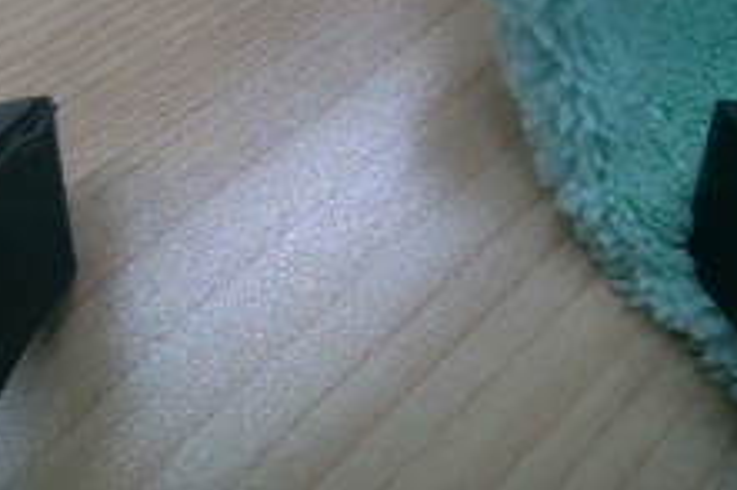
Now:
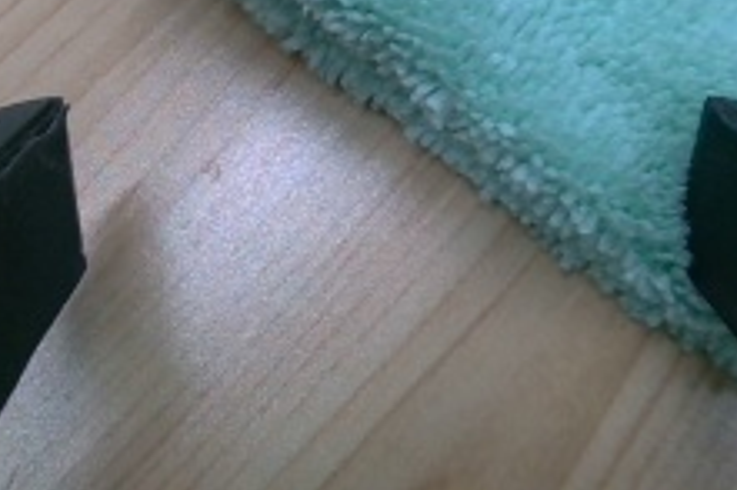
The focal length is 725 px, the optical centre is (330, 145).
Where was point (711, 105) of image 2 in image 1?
on the gripper
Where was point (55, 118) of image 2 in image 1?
on the gripper
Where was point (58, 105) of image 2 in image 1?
on the gripper
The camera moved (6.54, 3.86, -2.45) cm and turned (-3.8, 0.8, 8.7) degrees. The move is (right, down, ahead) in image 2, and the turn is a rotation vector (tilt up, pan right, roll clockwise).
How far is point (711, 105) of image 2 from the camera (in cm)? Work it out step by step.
In image 1: it moves with the camera, so can't triangulate
Depth by eye ≈ 8.6 cm
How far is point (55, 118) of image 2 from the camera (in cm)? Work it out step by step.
In image 1: it moves with the camera, so can't triangulate
Depth by eye ≈ 8.8 cm
